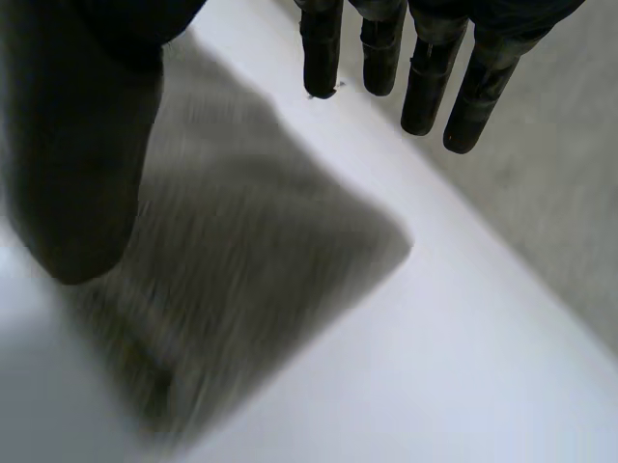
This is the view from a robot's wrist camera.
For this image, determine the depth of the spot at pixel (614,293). 530 millimeters
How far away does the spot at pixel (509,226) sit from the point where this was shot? 587 millimeters
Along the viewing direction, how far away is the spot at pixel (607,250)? 526 millimeters
